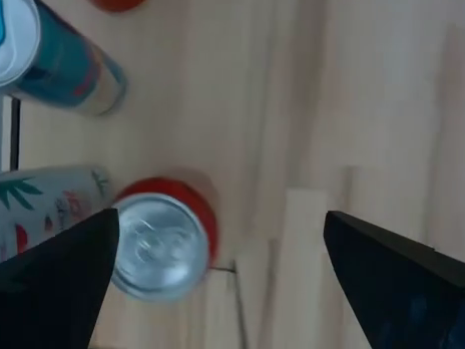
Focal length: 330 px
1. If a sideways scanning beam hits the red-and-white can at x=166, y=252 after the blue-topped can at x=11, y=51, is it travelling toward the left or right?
Right
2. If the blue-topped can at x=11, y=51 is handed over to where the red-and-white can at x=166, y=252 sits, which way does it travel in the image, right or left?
Right
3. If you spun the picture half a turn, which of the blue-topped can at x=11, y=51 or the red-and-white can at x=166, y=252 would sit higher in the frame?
The red-and-white can
